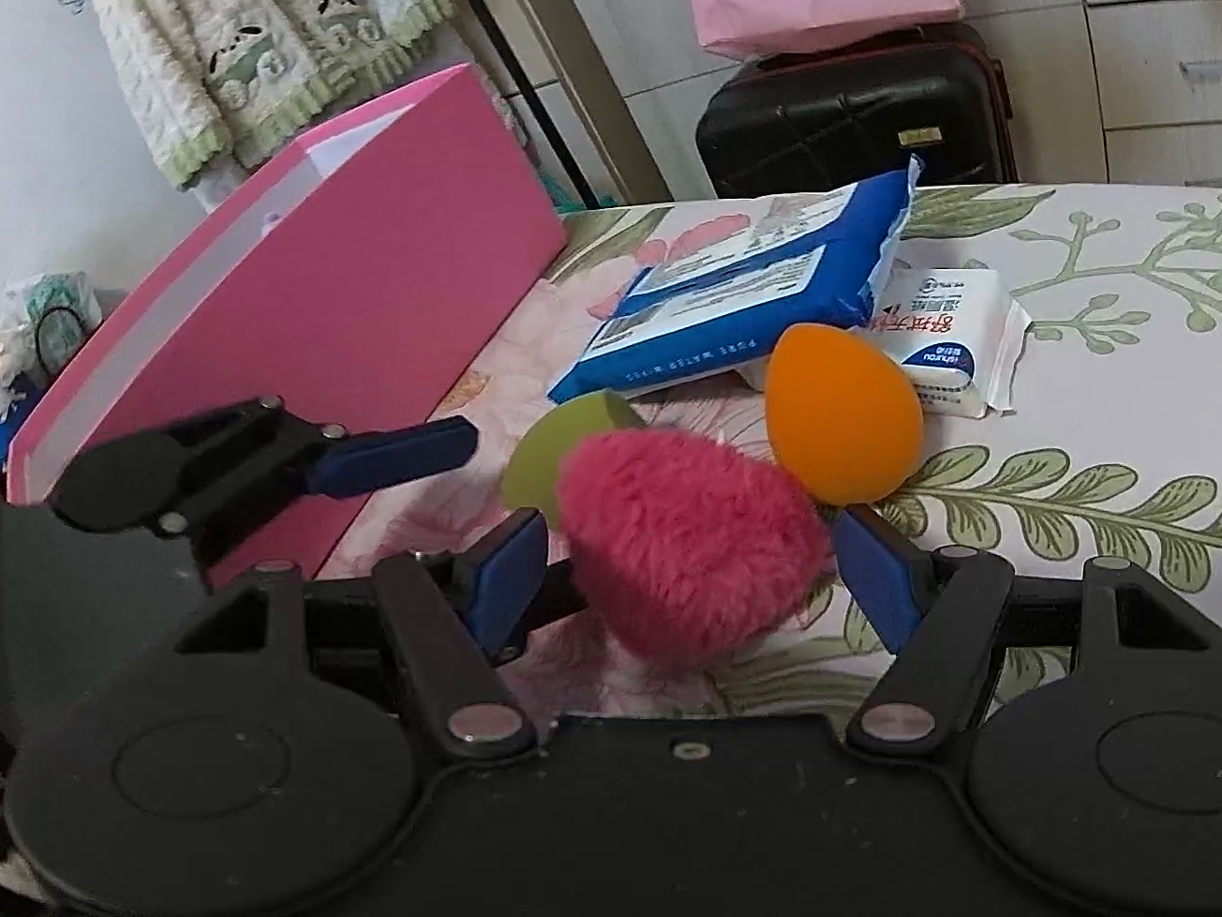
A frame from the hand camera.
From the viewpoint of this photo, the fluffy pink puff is 15.1 cm away.
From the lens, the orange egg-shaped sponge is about 15.9 cm away.
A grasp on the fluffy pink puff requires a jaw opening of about 5.6 cm.
